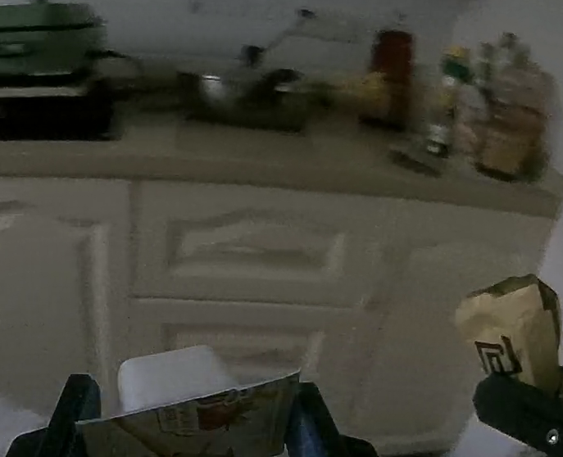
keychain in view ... False
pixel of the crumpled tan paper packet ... (512, 331)
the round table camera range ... Not in this picture
